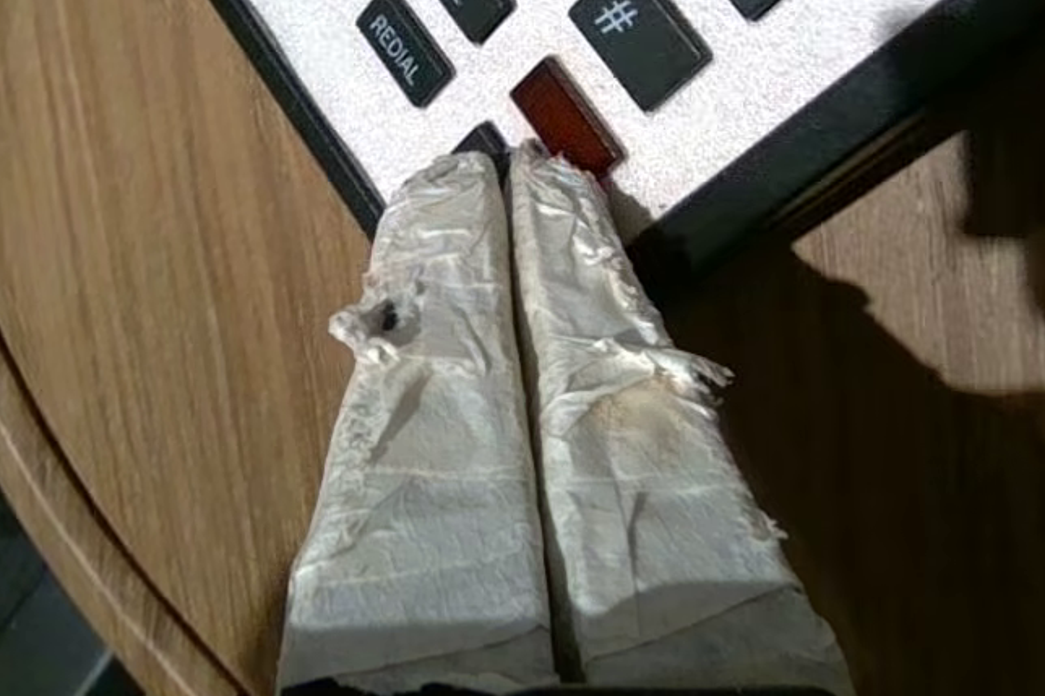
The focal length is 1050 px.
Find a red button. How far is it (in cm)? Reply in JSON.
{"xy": [546, 94], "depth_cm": 12.3}
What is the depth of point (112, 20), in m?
0.22
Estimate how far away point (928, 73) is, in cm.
9.5
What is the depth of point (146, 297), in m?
0.23
